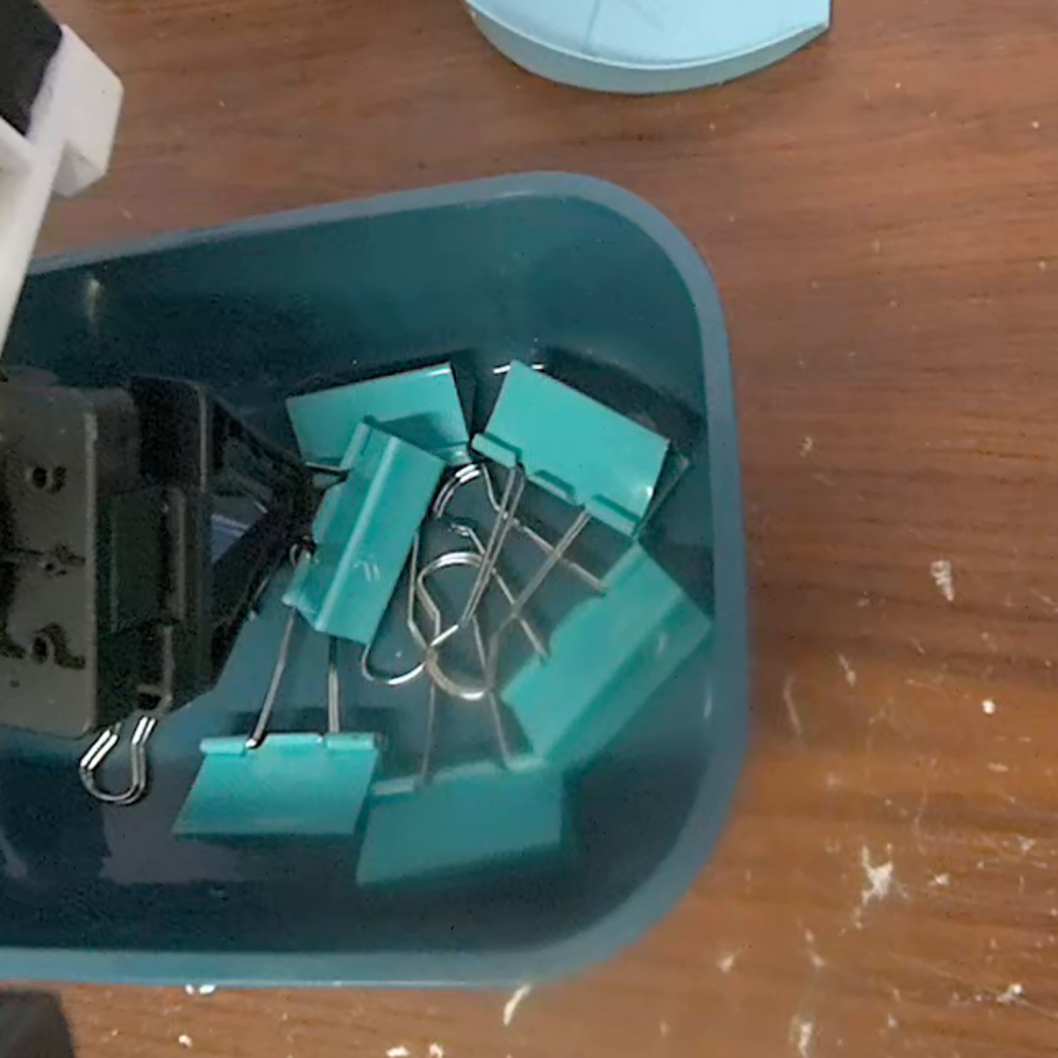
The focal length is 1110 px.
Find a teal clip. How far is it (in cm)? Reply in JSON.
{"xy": [638, 624], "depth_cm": 27.3}
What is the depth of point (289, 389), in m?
0.337
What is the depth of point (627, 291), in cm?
28.2
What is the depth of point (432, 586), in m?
0.307
